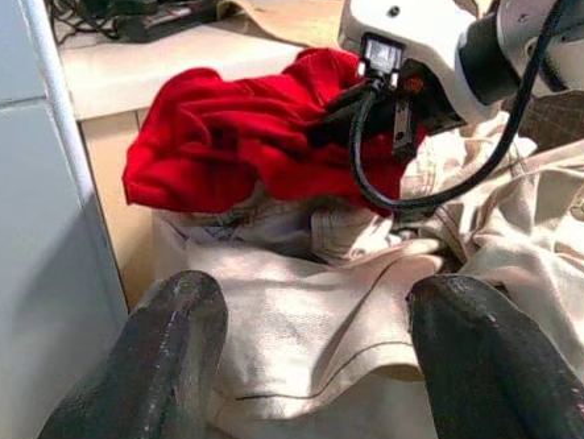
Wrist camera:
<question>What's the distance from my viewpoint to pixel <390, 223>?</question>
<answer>42.9 cm</answer>
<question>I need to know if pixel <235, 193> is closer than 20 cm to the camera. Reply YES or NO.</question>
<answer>NO</answer>
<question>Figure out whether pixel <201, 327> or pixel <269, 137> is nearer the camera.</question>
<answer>pixel <201, 327></answer>
